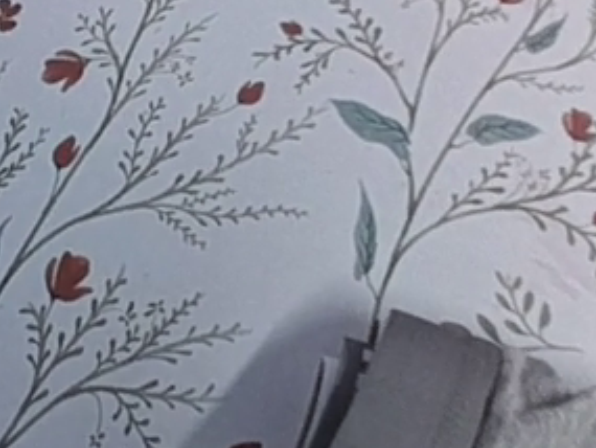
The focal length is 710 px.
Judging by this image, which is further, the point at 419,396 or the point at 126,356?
the point at 126,356

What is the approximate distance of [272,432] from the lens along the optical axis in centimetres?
18.6

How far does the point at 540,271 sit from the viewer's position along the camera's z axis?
200mm

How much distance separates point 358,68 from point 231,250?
2.83 inches

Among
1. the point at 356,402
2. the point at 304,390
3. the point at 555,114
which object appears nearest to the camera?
the point at 356,402

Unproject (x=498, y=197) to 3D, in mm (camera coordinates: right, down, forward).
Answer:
(60, -8, 207)

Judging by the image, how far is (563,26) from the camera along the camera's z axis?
0.228m

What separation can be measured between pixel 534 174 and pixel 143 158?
0.120m

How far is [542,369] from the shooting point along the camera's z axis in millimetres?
182

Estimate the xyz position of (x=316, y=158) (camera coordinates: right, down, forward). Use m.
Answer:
(0.006, -0.020, 0.214)

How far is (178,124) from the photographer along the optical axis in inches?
8.65

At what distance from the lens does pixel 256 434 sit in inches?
7.34

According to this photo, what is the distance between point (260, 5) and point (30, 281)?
0.118 meters

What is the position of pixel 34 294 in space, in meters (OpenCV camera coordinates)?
(-0.079, 0.020, 0.202)

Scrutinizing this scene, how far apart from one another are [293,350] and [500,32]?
0.125m

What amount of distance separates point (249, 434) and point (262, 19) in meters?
0.133

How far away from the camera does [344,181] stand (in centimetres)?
21.1

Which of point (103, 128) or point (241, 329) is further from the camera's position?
point (103, 128)

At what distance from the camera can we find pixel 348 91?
0.221 m

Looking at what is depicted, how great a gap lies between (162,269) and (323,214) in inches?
1.94

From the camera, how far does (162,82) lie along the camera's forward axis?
0.740 feet

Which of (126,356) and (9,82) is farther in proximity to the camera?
(9,82)

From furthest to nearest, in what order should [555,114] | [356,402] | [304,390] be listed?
[555,114], [304,390], [356,402]
